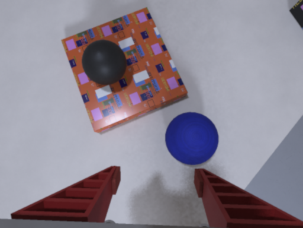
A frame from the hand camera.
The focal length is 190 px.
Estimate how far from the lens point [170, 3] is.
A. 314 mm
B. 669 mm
A
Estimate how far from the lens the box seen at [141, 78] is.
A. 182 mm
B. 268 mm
B
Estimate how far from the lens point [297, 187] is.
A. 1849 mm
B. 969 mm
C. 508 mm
B
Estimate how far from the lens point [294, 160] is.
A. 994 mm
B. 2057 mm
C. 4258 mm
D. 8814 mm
A
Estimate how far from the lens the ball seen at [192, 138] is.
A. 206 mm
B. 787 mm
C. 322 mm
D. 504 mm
A
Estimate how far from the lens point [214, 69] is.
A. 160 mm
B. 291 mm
B
